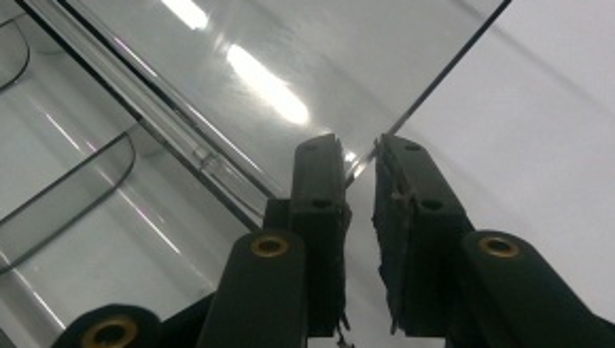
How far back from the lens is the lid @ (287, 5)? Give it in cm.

20.3

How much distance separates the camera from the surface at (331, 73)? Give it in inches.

7.5

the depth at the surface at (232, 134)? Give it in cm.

17.1

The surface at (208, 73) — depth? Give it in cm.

18.1

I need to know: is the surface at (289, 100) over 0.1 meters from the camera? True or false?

True

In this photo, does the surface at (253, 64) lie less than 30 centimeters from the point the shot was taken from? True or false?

True

